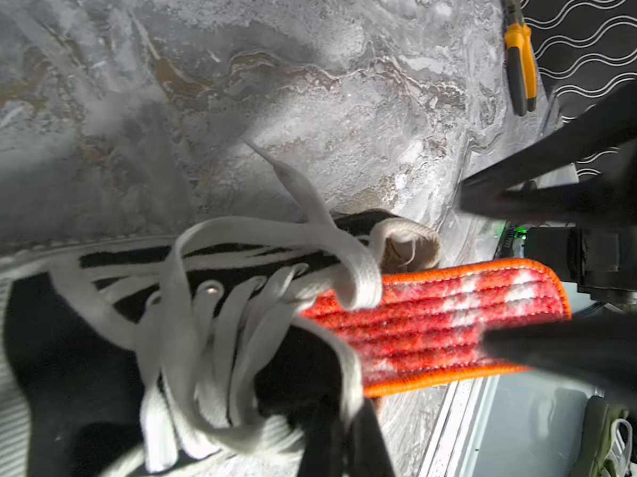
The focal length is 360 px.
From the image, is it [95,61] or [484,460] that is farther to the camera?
[484,460]

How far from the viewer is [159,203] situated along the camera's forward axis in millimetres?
177

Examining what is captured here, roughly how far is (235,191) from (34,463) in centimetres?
12.9

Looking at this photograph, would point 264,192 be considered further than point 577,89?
No

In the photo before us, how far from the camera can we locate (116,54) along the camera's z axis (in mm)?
163

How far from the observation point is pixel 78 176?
0.516ft

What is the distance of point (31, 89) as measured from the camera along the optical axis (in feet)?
0.48

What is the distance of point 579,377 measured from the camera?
130 mm

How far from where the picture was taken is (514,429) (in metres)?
0.43

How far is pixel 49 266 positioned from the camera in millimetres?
144

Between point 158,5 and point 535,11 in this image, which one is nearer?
point 158,5

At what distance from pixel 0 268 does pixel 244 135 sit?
11.5cm

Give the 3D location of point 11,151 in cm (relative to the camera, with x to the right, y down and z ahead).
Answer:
(-11.5, -3.1, 14.4)

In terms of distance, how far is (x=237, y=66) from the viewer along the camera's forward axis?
198mm

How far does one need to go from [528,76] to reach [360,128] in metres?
0.32

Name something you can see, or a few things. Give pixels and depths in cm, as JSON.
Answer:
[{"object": "pliers", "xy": [519, 47], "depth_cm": 41.4}]

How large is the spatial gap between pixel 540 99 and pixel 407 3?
0.33 m

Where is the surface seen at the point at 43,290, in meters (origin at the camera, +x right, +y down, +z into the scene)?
(-0.100, 0.017, 0.143)
